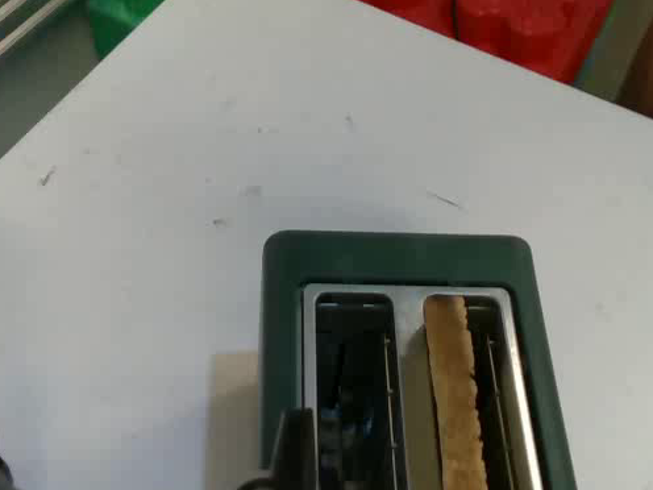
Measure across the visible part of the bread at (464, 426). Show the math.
True span ~ 1.4 cm
Opposite edges: (438, 430), (480, 425)
Apparent span = sqrt((480 - 438)**2 + (430 - 425)**2) = 42 px
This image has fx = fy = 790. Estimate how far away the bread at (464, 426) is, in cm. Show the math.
Depth = focal length * true span / apparent span = 790 * 1.4 / 42 = 26.3 cm
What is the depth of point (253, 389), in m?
0.500
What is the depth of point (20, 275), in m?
0.531
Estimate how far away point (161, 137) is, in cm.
60.6
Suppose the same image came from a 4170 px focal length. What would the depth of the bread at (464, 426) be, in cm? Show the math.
Depth = focal length * true span / apparent span = 4170 * 1.4 / 42 = 139.0 cm
